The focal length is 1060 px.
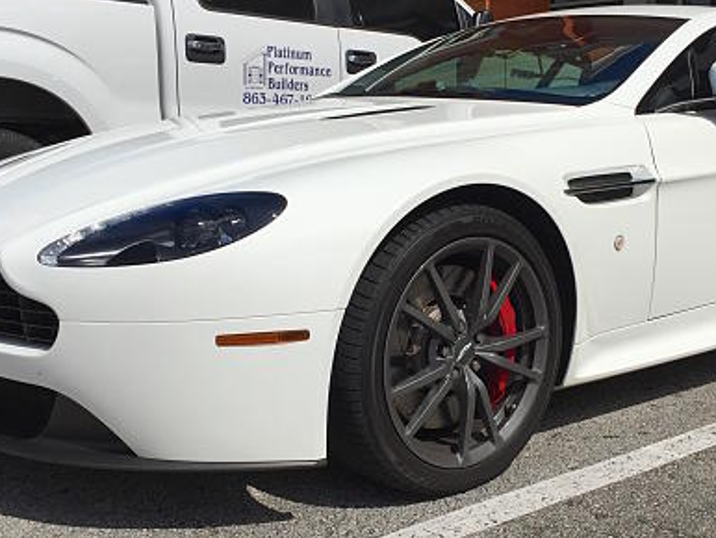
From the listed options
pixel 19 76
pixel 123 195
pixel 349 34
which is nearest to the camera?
pixel 123 195

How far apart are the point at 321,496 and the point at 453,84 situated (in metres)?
1.65

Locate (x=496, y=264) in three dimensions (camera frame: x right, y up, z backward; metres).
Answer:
(0.38, 0.01, -2.88)

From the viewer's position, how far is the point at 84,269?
2460 mm

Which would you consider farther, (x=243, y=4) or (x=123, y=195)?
(x=243, y=4)

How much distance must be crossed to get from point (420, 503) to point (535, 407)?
0.43m

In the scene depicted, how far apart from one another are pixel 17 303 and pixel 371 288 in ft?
2.72

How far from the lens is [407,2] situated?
627cm

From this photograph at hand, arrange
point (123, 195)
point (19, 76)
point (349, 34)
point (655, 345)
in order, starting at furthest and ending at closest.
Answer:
1. point (349, 34)
2. point (19, 76)
3. point (655, 345)
4. point (123, 195)

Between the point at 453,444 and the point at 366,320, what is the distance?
50cm

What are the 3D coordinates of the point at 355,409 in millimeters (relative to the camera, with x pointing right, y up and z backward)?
(-5, -339, -2586)

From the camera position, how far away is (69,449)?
2.55 m

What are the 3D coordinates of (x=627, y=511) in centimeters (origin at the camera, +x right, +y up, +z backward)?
(70, -63, -272)

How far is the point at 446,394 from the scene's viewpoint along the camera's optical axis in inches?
109

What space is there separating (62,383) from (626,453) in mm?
1639

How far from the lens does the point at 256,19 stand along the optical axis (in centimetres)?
554

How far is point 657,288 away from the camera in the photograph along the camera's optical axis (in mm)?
3208

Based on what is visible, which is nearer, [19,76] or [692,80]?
[692,80]

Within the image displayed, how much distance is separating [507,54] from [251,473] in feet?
6.05

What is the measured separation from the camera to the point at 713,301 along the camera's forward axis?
342cm

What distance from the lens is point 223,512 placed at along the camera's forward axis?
275 cm

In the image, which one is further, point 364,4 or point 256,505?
point 364,4

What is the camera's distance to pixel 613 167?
10.1 ft
